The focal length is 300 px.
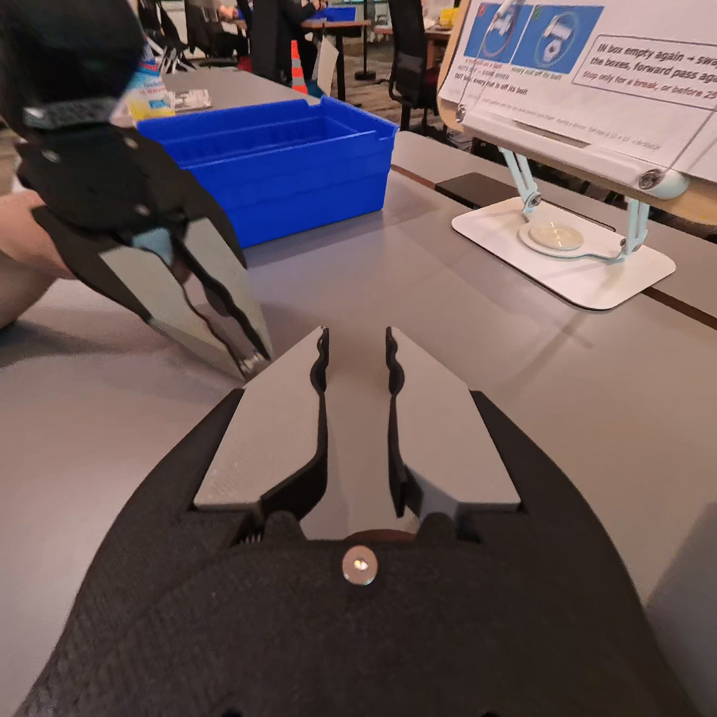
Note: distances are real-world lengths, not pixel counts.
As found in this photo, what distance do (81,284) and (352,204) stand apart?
34.1 centimetres

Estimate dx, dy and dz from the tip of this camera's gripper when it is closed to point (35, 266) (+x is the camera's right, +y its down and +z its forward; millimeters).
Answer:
(-221, -49, 53)

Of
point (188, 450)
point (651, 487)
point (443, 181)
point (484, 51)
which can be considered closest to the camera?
point (188, 450)

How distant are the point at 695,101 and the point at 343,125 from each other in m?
0.41

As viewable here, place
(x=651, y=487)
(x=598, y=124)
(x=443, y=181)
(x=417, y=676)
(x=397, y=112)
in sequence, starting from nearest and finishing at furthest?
1. (x=417, y=676)
2. (x=651, y=487)
3. (x=598, y=124)
4. (x=443, y=181)
5. (x=397, y=112)

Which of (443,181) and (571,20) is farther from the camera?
(443,181)

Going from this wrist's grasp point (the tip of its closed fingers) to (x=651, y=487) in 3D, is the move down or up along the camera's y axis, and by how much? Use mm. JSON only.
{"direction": "down", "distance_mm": 99}

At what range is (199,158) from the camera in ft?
1.49

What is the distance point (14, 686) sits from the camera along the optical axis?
0.14 meters

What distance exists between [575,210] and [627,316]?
0.759 feet

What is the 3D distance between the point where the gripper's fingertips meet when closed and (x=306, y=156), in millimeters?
287

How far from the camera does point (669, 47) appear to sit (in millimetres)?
195

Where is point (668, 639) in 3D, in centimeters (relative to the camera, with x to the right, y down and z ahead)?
(15.5, 14.1, 15.1)

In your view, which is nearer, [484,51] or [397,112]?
[484,51]

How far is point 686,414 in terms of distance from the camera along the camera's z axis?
9.07 inches

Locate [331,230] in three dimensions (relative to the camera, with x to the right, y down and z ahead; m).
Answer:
(-0.038, -0.176, 0.414)

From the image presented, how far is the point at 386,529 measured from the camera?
0.601 feet

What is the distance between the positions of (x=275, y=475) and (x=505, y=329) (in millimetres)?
280

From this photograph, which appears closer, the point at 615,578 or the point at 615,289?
the point at 615,578

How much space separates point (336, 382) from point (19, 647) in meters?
0.22

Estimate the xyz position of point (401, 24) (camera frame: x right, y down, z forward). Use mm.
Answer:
(311, -2412, 2172)

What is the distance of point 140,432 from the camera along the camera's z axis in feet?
0.74

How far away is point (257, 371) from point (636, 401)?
0.984 ft

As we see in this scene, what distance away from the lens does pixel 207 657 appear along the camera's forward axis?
0.132ft

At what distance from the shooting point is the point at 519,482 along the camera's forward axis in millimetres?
67

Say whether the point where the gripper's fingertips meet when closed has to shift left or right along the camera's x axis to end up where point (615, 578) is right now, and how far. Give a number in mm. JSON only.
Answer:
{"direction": "right", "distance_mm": 45}

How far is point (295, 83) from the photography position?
282.8 centimetres
